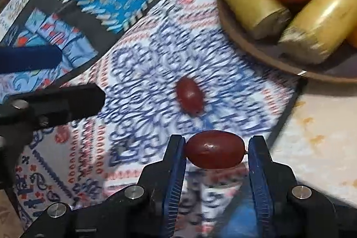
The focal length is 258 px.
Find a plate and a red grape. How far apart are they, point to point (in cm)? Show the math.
Plate: pixel (347, 72), depth ≈ 16.1 cm
Red grape: pixel (213, 149), depth ≈ 11.5 cm
Gap in the image plane ≈ 9.9 cm
Depth gap = 16.1 - 11.5 = 4.6 cm
Straight-line distance = √(gap in the image plane² + depth gap²) = √(9.9² + 4.6²) = 10.9 cm
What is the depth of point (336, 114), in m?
0.16
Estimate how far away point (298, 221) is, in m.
0.07
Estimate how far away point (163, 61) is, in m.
0.21
